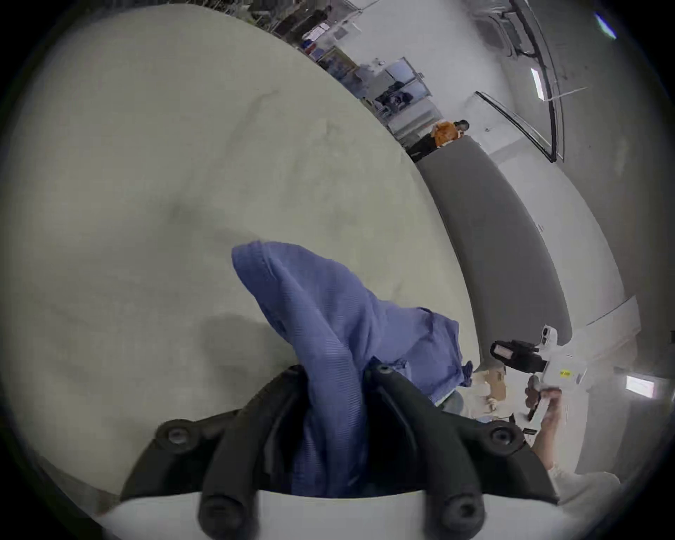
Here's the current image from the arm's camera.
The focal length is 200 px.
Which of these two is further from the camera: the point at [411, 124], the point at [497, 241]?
The point at [411, 124].

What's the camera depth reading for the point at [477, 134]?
549.7 cm.

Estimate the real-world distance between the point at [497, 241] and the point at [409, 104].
730.4 cm.

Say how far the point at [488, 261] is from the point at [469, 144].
87.1 cm.

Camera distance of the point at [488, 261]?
83.0 cm.

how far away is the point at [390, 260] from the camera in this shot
33.3 cm.

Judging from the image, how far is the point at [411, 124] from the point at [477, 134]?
352.0 cm.

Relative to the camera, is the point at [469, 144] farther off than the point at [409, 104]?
No.

